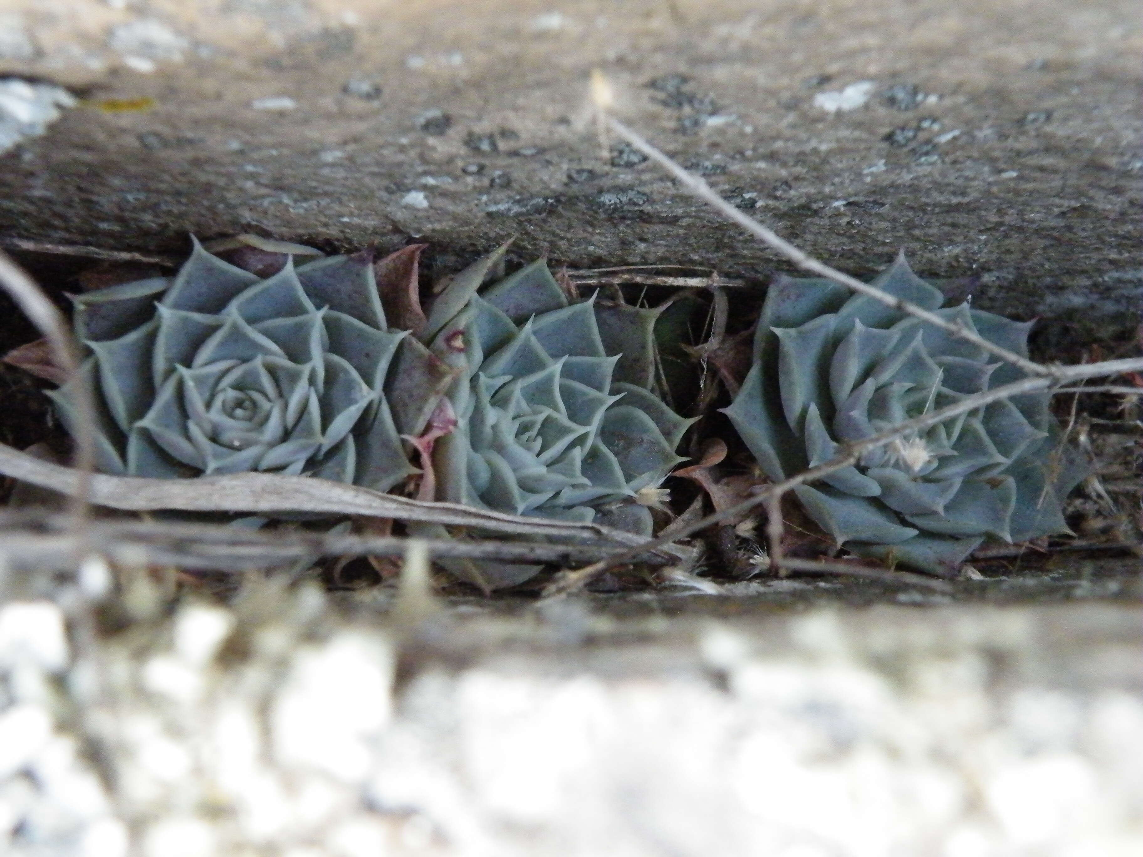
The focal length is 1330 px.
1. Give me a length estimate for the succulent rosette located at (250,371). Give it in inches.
Around 3.0 in
